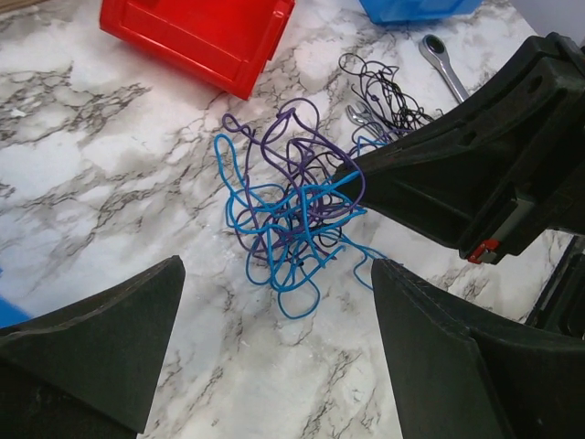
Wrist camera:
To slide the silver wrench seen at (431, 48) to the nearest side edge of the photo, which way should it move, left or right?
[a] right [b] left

[a]

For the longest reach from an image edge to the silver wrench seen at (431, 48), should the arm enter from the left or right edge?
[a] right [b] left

[b]

